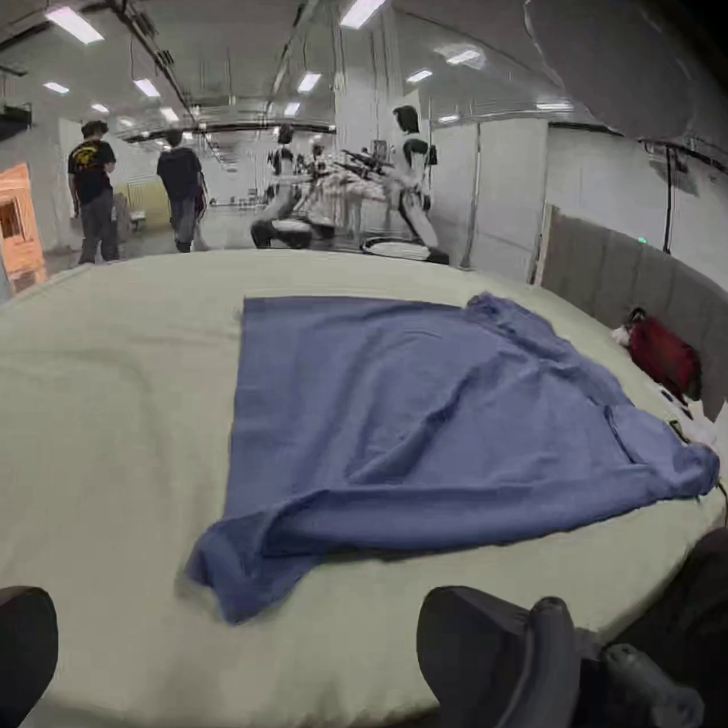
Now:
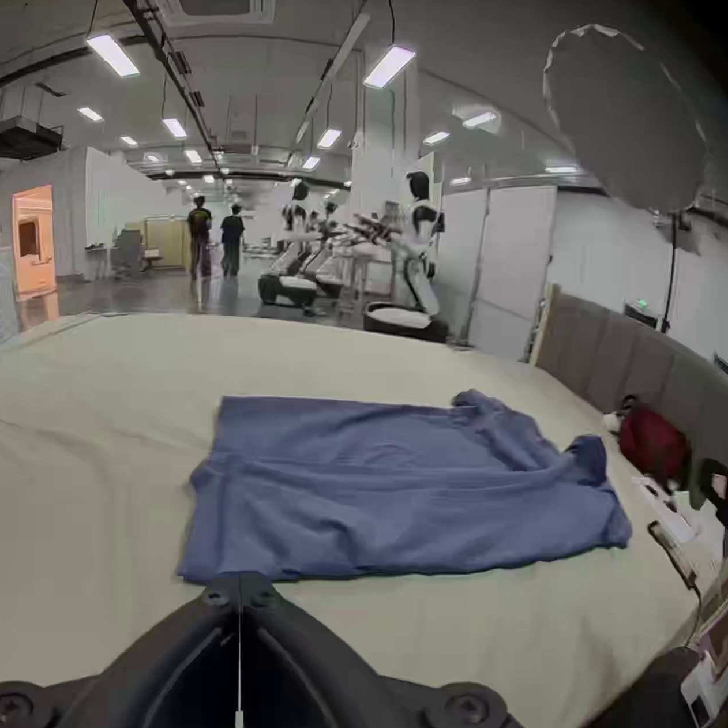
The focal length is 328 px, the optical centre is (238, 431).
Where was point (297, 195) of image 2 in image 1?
[282, 140]
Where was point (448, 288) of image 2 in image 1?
[445, 222]
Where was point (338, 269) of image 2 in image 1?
[331, 210]
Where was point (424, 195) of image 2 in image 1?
[413, 128]
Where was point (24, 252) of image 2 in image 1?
[6, 234]
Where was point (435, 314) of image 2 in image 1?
[434, 246]
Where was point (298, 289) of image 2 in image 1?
[292, 232]
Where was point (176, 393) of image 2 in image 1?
[194, 305]
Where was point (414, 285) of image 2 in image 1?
[410, 218]
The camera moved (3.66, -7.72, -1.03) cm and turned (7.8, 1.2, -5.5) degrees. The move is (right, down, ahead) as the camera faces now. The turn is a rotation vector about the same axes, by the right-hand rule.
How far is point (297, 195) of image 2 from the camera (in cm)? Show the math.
Match in image 1: (282, 140)
Lens distortion: too large to triangulate
Depth by eye: about 313.5 cm
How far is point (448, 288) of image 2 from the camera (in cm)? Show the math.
Match in image 1: (445, 222)
Lens distortion: too large to triangulate
Depth by eye: about 315.4 cm
